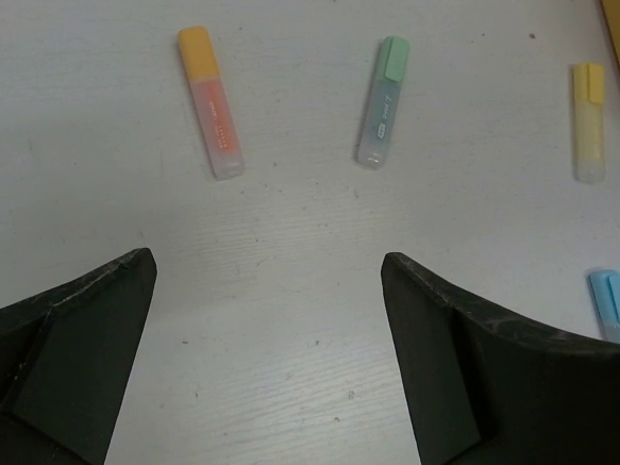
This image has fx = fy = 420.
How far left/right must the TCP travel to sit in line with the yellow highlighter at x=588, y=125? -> Right by 288mm.
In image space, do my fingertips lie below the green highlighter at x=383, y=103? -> Yes.
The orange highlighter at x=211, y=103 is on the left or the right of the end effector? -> Left.
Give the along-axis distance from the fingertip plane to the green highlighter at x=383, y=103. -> About 203mm.
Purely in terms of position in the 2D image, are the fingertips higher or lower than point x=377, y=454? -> Higher.
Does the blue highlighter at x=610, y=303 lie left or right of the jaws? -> Right.
